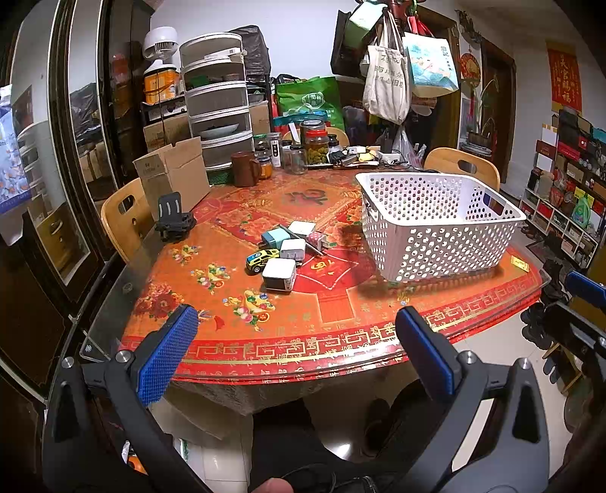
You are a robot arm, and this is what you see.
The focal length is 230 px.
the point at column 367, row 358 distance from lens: 26.7 centimeters
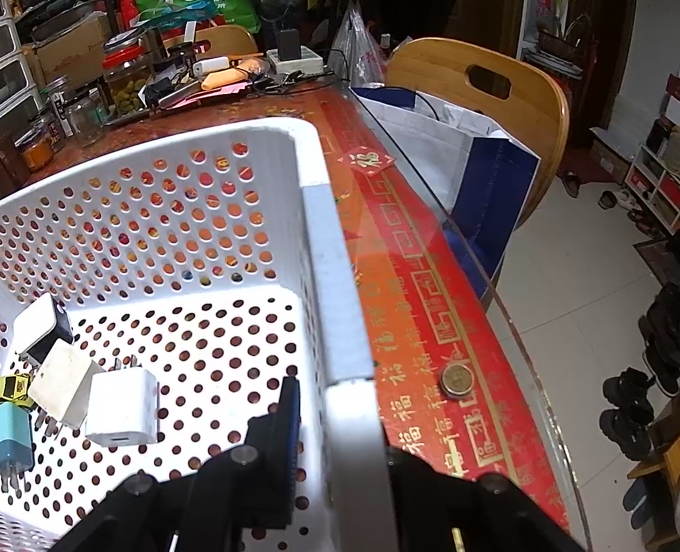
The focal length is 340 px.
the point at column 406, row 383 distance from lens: 19.7 centimeters
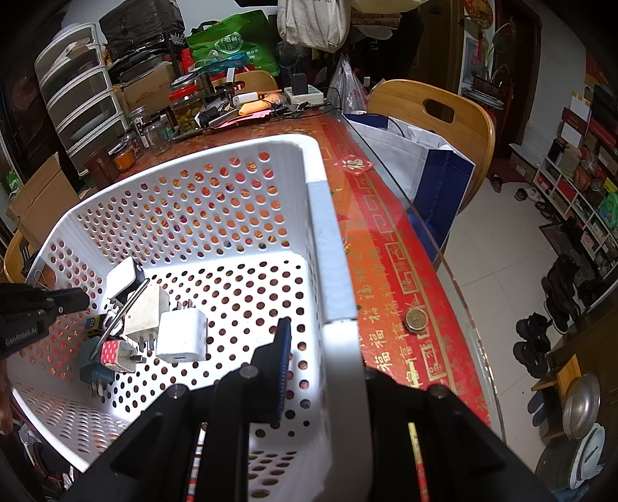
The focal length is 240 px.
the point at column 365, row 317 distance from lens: 19.8 centimeters
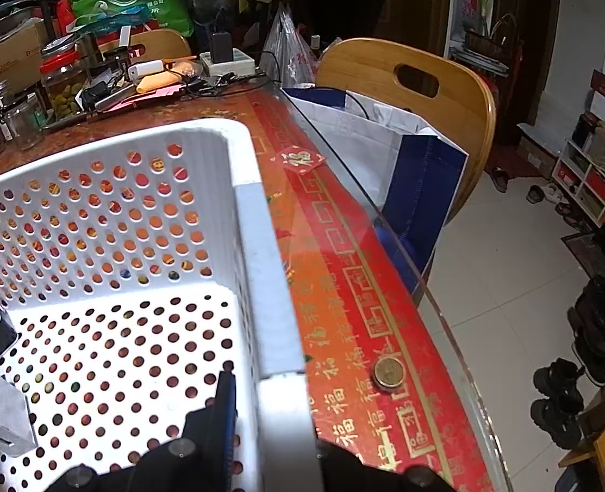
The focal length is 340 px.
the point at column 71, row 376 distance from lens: 16.3 centimeters
